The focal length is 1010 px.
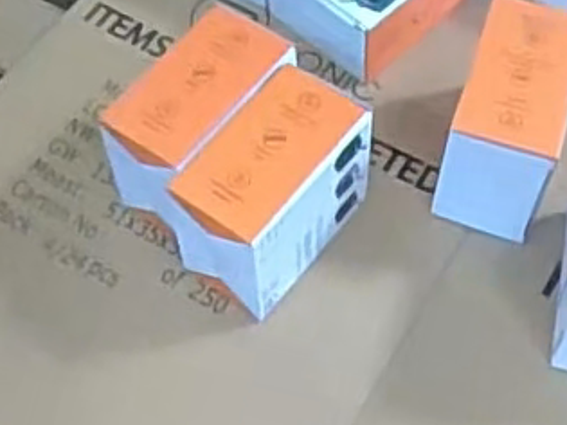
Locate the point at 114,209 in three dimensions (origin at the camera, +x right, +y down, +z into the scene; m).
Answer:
(-0.112, -0.002, 0.677)

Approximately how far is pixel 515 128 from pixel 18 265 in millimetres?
324

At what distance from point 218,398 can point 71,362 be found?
0.312 feet

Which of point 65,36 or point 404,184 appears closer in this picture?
point 404,184

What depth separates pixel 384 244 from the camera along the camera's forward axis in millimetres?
657

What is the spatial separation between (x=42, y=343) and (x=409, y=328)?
8.94 inches

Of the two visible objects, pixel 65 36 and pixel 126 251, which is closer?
pixel 126 251

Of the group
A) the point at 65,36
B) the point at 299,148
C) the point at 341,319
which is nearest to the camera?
the point at 299,148

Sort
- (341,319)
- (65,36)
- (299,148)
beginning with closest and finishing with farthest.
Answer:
1. (299,148)
2. (341,319)
3. (65,36)

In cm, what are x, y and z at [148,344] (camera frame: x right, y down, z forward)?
(-8.3, 8.1, 63.3)

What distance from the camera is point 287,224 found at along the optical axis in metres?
0.57

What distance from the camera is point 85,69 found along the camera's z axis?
2.405 ft

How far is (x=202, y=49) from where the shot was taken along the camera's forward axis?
61.5cm

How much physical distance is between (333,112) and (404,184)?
0.12 meters

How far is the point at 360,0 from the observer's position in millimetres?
687

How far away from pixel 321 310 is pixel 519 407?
133 mm

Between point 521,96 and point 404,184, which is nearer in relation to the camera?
point 521,96

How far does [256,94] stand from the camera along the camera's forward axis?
1.948 feet

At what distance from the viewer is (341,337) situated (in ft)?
2.06

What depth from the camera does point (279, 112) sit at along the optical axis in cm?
58.5

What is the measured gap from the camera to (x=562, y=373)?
0.62 m

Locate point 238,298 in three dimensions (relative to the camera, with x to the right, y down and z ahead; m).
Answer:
(-0.027, 0.052, 0.626)

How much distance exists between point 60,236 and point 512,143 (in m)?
0.30
